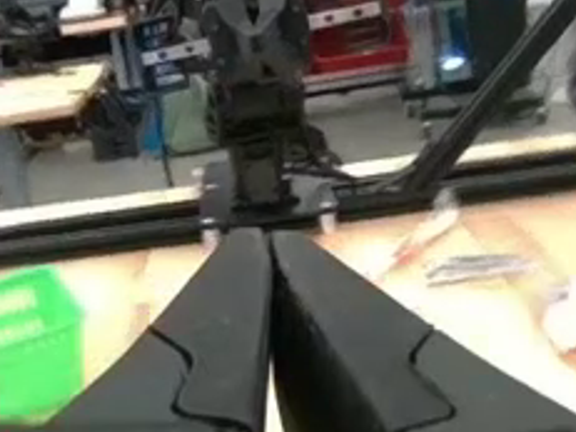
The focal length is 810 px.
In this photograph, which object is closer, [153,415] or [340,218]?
[153,415]

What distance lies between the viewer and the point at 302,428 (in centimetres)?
9.1

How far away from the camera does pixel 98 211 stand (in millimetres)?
822

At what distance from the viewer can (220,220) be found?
2.458 ft

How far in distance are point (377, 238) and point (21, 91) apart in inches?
69.95

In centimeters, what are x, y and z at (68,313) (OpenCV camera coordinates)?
(-14.5, 6.4, 52.8)

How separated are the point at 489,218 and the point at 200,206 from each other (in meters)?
0.269

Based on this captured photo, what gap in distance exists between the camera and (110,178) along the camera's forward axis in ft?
10.033

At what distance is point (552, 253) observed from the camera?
0.653 metres

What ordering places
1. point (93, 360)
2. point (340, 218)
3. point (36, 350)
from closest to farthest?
1. point (36, 350)
2. point (93, 360)
3. point (340, 218)

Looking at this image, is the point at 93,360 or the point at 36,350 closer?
the point at 36,350

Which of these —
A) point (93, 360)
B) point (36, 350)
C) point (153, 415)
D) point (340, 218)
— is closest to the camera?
point (153, 415)

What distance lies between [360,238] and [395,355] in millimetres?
651

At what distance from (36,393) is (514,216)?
1.435 ft

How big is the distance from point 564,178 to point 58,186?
8.307 feet

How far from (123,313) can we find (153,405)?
584 mm

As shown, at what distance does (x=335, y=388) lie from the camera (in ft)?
0.250

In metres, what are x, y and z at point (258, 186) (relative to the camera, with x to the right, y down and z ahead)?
(-0.029, -0.029, 0.744)

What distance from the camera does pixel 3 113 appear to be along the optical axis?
1951 millimetres

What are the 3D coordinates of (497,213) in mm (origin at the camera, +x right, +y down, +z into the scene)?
(183, -4, 746)

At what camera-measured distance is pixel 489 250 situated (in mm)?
671

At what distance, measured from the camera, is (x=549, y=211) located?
2.404ft
